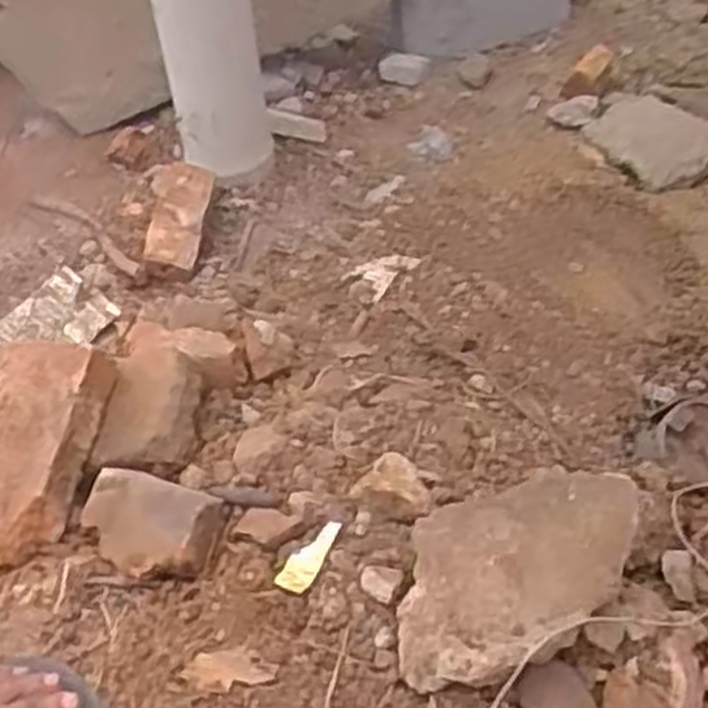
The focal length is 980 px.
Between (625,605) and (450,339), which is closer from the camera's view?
(625,605)

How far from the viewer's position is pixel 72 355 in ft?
2.27

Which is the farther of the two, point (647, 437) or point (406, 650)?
point (647, 437)

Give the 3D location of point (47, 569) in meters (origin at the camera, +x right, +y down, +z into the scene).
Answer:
(-0.203, 0.142, 0.650)

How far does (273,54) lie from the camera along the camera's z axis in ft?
3.37

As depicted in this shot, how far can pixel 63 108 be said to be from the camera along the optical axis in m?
1.03

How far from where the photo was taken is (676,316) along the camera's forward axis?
0.79 metres

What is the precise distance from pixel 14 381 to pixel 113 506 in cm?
12.5

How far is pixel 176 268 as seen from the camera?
857 millimetres

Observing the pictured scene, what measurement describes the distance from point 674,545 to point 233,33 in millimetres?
565

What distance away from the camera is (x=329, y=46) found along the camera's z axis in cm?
105.7

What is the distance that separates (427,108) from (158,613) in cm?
60.8

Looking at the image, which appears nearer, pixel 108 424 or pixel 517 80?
pixel 108 424

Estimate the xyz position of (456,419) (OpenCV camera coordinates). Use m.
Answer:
(0.070, 0.045, 0.678)

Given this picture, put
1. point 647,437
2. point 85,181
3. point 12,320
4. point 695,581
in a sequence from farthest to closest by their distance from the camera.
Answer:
1. point 85,181
2. point 12,320
3. point 647,437
4. point 695,581

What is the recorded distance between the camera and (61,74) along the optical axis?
3.290 ft

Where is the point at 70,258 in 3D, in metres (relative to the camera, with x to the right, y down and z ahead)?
(-0.262, -0.088, 0.895)

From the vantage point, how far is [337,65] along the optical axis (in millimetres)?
1062

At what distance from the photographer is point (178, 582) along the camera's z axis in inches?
25.35

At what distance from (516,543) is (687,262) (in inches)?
14.18

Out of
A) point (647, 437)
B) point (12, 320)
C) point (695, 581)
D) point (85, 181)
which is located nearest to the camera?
point (695, 581)

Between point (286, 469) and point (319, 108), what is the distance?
1.598 ft

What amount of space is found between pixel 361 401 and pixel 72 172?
1.549 feet
